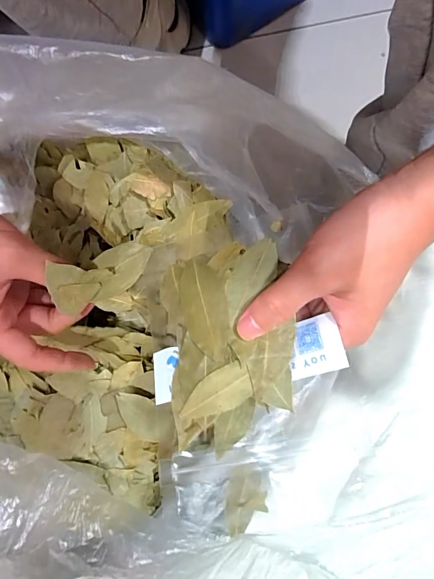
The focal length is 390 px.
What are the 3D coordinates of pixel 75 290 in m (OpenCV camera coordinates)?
(-0.097, 0.001, 0.264)

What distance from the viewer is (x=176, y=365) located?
0.782 feet

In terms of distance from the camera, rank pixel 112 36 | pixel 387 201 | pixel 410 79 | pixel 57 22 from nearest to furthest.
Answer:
pixel 387 201 → pixel 410 79 → pixel 57 22 → pixel 112 36

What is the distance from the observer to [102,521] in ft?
0.658

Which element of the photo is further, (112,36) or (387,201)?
(112,36)

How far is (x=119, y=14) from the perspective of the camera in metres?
0.364

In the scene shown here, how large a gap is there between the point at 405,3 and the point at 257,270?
16.2cm

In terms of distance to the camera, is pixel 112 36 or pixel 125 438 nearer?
pixel 125 438

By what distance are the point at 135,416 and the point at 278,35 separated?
498 mm

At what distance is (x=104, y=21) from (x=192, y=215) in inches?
7.64

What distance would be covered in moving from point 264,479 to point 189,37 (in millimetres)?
522

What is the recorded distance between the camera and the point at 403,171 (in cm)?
20.3

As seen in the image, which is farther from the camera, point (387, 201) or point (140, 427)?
point (140, 427)

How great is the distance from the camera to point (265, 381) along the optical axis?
218 mm

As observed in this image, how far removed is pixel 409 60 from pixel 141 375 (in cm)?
28.7

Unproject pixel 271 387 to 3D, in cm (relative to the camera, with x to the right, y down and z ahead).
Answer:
(3.1, 5.5, 21.7)

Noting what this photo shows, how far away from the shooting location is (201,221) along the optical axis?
1.160 ft

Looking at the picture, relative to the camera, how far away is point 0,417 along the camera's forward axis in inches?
12.96

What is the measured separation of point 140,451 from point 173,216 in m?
0.213

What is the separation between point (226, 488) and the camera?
0.272 meters

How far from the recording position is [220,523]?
27.2 cm

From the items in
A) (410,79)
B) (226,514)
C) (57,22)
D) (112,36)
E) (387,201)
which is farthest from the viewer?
(112,36)

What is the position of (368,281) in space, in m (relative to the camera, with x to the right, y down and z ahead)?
(0.079, -0.004, 0.201)
